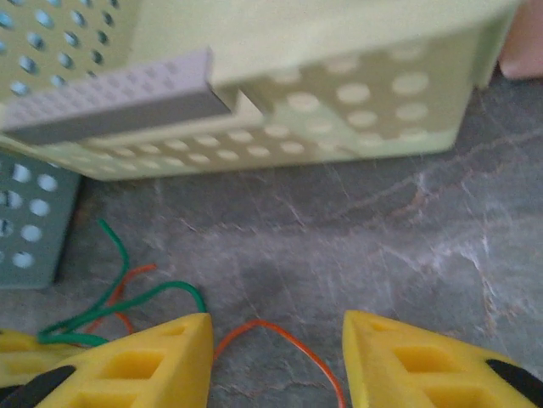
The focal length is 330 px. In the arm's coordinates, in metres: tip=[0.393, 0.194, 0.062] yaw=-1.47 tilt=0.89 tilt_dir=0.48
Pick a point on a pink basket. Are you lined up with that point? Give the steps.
Pink basket: pixel (522, 51)
Going straight down, the gripper lands at: (321, 324)
Gap right in the picture ~ 0.080 m
Gap up in the picture ~ 0.084 m
Picture right, in the arm's axes = (cos(yaw), sin(yaw)) = (cos(-1.47), sin(-1.47)) = (0.101, -0.995)
Picture up, in the arm's axes = (-sin(yaw), cos(yaw)) = (0.995, 0.101)
Move = gap right * picture right + gap up * picture up = 0.080 * (0.101, -0.995) + 0.084 * (0.995, 0.101) = (0.092, -0.071) m
New position = tip + move = (0.393, 0.194) + (0.092, -0.071) = (0.485, 0.123) m
Length of the move = sqrt(0.092**2 + (-0.071)**2) = 0.116 m
Lined up (within 0.02 m)? 0.116 >= 0.02, so no
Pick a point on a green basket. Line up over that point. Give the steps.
Green basket: pixel (339, 110)
Going straight down, the gripper lands at: (321, 324)
Gap right in the picture ~ 0.024 m
Gap up in the picture ~ 0.060 m
Picture right, in the arm's axes = (cos(yaw), sin(yaw)) = (cos(-1.47), sin(-1.47)) = (0.101, -0.995)
Picture up, in the arm's axes = (-sin(yaw), cos(yaw)) = (0.995, 0.101)
Move = gap right * picture right + gap up * picture up = 0.024 * (0.101, -0.995) + 0.060 * (0.995, 0.101) = (0.062, -0.018) m
New position = tip + move = (0.393, 0.194) + (0.062, -0.018) = (0.455, 0.176) m
Length of the move = sqrt(0.062**2 + (-0.018)**2) = 0.065 m
Lined up before the move (within 0.02 m)? 0.065 >= 0.02, so no
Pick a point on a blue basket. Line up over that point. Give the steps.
Blue basket: pixel (25, 212)
Going straight down, the gripper lands at: (321, 324)
Gap right in the picture ~ -0.153 m
Gap up in the picture ~ 0.058 m
Picture right, in the arm's axes = (cos(yaw), sin(yaw)) = (cos(-1.47), sin(-1.47)) = (0.101, -0.995)
Picture up, in the arm's axes = (-sin(yaw), cos(yaw)) = (0.995, 0.101)
Move = gap right * picture right + gap up * picture up = -0.153 * (0.101, -0.995) + 0.058 * (0.995, 0.101) = (0.042, 0.158) m
New position = tip + move = (0.393, 0.194) + (0.042, 0.158) = (0.435, 0.352) m
Length of the move = sqrt(0.042**2 + 0.158**2) = 0.163 m
Lined up before the move (within 0.02 m)? 0.163 >= 0.02, so no
